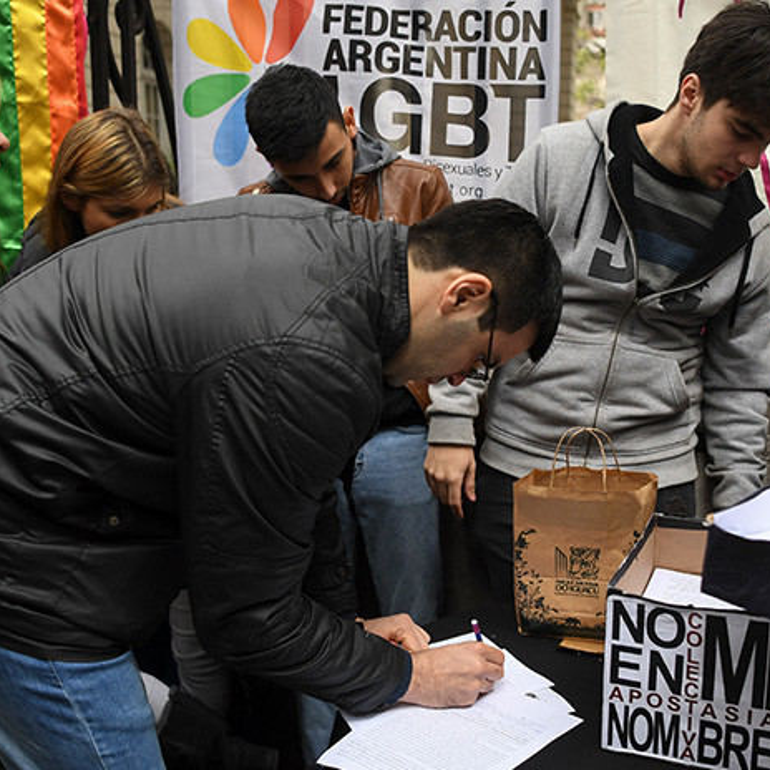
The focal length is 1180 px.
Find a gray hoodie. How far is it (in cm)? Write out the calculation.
Location: (631, 334)
Edges: (591, 115), (664, 483)
Size in pixels = √((664 − 591)² + (483 − 115)²) = 375 px
Real size ≈ 53.4 cm
Distance from the camera = focal length × real size / size in pixels = 1180 × 53.4 / 375 = 168.0 cm
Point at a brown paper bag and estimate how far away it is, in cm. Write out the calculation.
Location: (575, 538)
Edges: (543, 634), (606, 433)
Size in pixels = √((606 − 543)² + (634 − 433)²) = 211 px
Real size ≈ 24.7 cm
Distance from the camera = focal length × real size / size in pixels = 1180 × 24.7 / 211 = 138.1 cm
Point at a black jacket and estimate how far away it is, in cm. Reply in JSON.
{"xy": [151, 440], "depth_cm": 116.6}
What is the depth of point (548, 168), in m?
1.671
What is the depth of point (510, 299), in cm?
122.3
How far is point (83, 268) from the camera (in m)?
1.184
